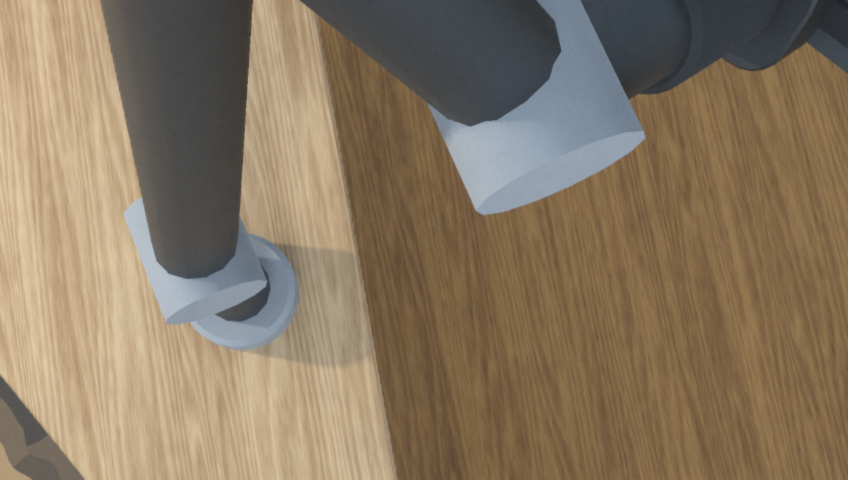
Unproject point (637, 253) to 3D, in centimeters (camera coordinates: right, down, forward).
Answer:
(27.7, 1.8, 157.7)

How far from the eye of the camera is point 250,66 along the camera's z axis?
35.59 inches

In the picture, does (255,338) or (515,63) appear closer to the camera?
(515,63)

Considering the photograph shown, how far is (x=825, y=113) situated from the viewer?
161.1 cm

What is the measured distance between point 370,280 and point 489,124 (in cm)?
120.1

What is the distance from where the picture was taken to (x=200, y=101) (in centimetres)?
40.5

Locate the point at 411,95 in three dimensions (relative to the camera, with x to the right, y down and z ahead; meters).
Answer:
(-0.017, -0.192, 1.617)

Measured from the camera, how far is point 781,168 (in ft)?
5.241

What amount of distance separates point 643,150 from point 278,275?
34.18 inches

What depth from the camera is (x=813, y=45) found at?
517 mm

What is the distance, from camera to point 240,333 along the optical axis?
83.3 cm

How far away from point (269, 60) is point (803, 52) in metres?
0.960

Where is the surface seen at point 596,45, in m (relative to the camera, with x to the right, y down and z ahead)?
(0.055, -0.062, 0.390)

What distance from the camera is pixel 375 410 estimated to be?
0.857 metres

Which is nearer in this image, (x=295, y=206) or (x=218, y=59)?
(x=218, y=59)

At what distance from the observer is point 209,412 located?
0.858m

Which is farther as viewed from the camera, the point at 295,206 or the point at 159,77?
the point at 295,206

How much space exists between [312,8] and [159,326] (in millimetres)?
578

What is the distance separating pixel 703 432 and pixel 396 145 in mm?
540

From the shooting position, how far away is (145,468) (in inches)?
33.49

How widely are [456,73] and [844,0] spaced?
22.7 centimetres
